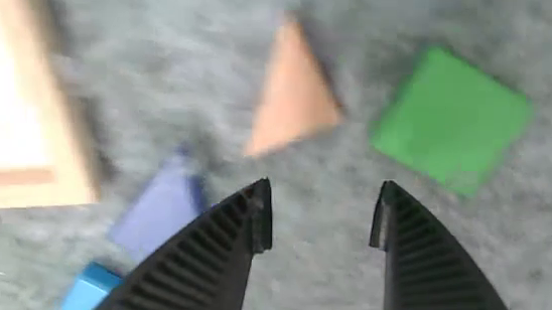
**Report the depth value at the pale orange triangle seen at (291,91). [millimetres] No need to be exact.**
136 millimetres

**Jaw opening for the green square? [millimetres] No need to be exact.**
36 millimetres

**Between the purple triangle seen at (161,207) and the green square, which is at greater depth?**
the purple triangle

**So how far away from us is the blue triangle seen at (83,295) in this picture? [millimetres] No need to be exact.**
172 millimetres

